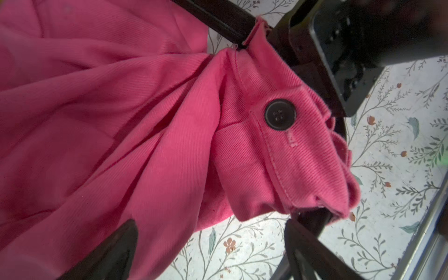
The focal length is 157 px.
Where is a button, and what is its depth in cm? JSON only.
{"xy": [280, 114], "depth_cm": 9.7}
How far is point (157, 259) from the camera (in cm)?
11.6
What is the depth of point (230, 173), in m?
0.12
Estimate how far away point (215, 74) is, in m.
0.13
